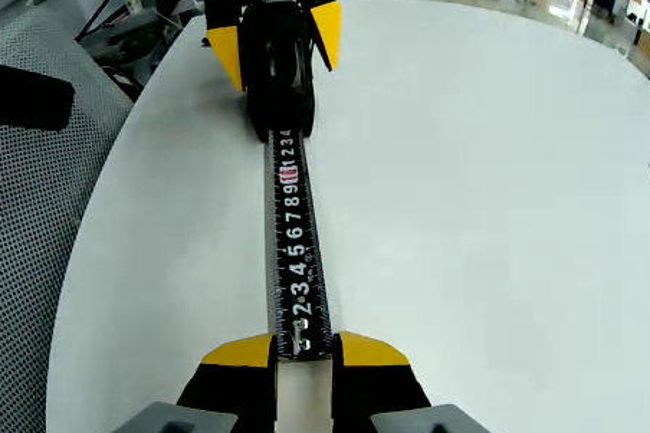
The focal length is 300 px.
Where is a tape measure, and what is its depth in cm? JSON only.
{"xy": [299, 297], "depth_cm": 12.9}
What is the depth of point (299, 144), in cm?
19.7
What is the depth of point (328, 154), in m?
0.205
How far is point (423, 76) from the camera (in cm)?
26.7
